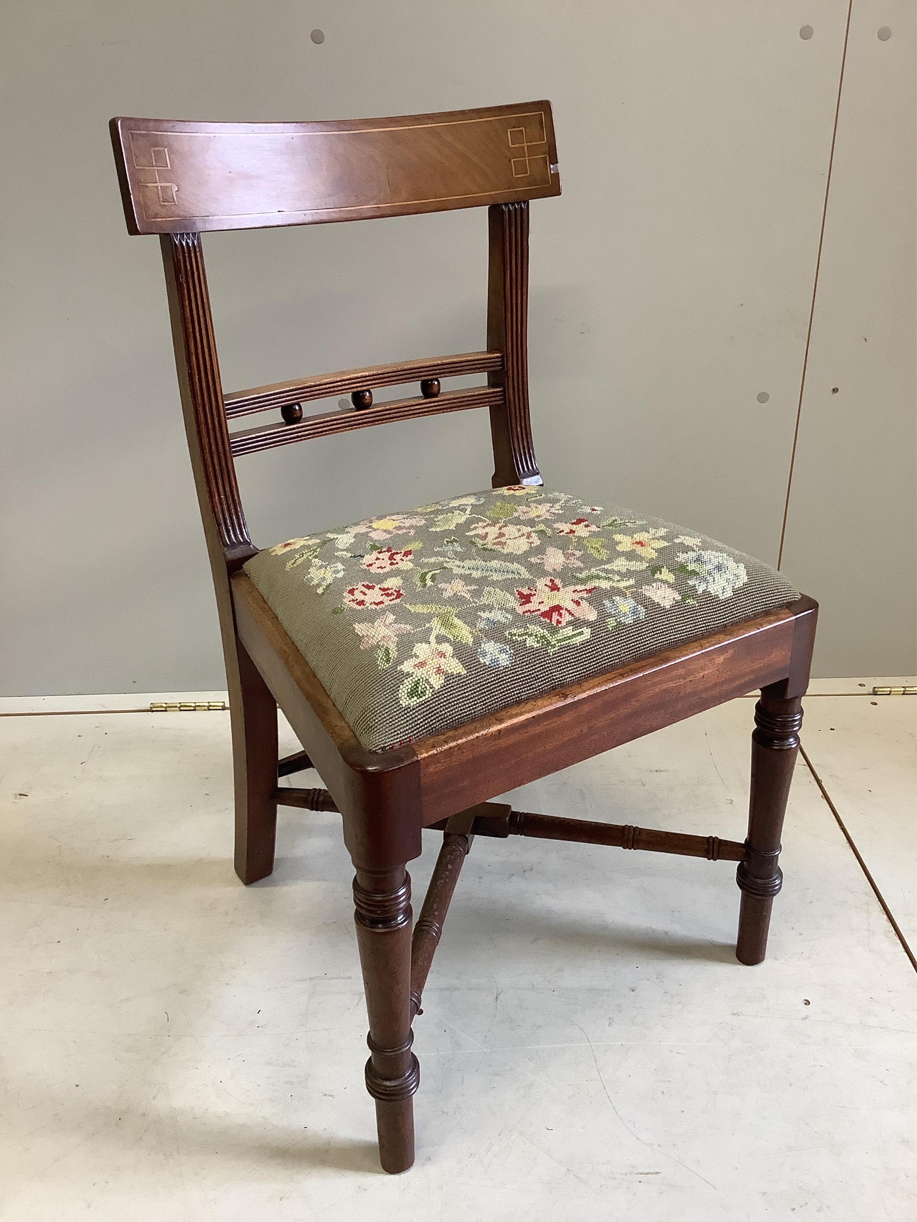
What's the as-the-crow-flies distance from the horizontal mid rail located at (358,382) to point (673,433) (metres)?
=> 0.615 m
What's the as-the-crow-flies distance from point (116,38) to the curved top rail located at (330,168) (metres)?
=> 0.424 m
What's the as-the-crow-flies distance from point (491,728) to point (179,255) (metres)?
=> 0.594 m
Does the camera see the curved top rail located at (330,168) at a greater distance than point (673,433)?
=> No
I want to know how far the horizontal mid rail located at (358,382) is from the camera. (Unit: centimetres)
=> 164.5 cm
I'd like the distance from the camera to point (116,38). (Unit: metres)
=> 1.813 m
